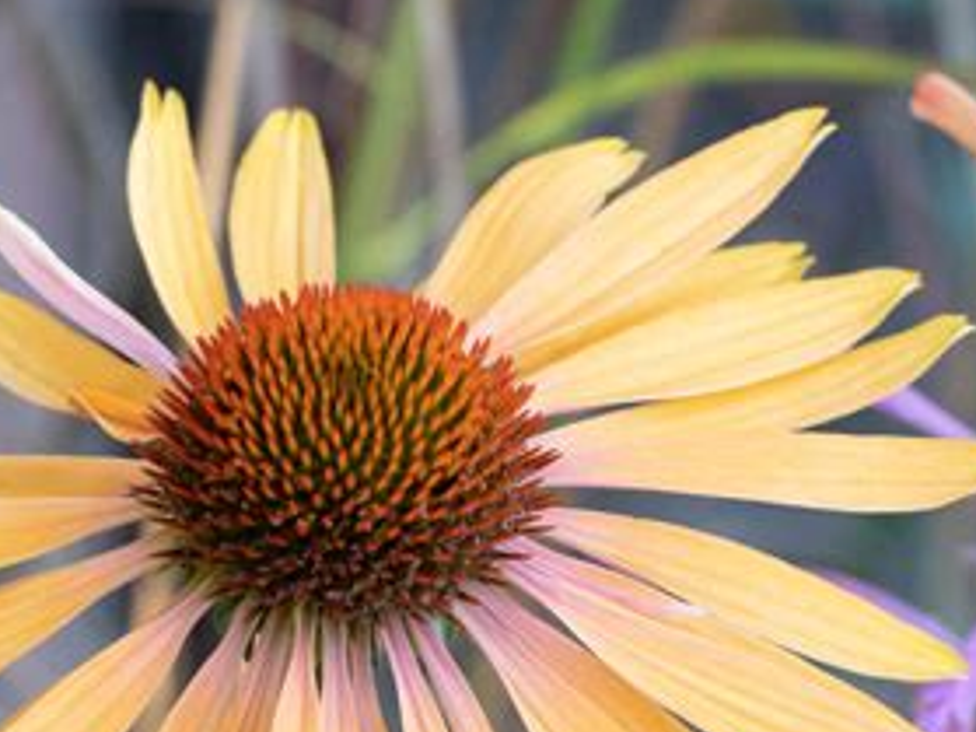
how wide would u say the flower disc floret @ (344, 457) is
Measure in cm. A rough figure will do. 3 centimetres
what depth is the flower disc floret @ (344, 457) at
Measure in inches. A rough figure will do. 11 inches
